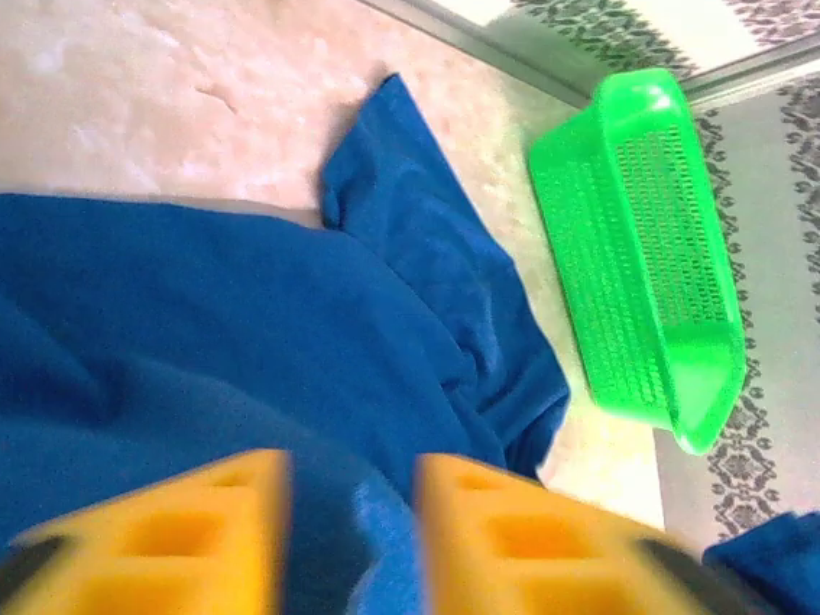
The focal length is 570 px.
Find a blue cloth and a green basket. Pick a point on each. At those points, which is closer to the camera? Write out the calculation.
Blue cloth: pixel (94, 348), depth ≈ 26.7 cm
Green basket: pixel (680, 326), depth ≈ 71.8 cm
Comparison: 26.7 < 71.8
Closer to the camera: blue cloth
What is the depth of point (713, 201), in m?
0.665
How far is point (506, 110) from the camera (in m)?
0.575
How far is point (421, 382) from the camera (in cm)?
41.7
